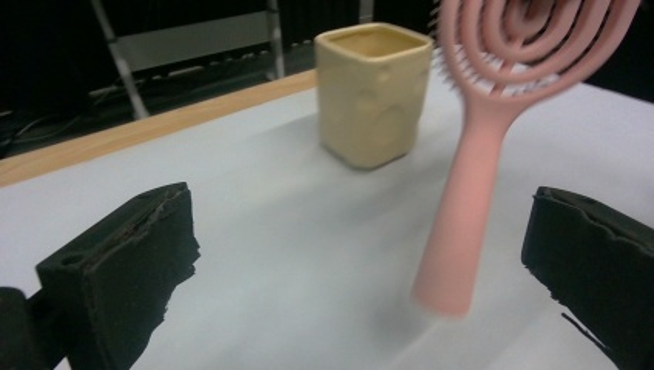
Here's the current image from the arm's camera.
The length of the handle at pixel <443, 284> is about 92 millimeters.
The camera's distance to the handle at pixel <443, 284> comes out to 157 millimeters.
